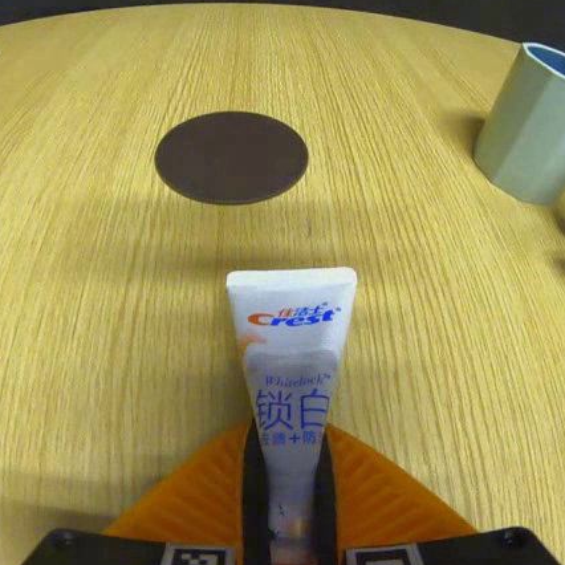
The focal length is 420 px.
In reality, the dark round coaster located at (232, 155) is 10 centimetres wide.
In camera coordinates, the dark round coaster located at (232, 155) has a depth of 25 centimetres.
